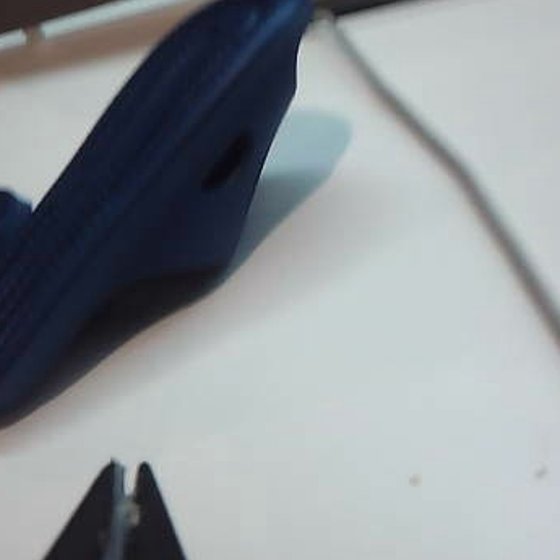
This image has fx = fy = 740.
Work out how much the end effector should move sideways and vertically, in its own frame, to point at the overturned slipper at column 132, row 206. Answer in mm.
Left by 26 mm / down by 107 mm.
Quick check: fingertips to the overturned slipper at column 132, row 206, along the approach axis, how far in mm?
226 mm.
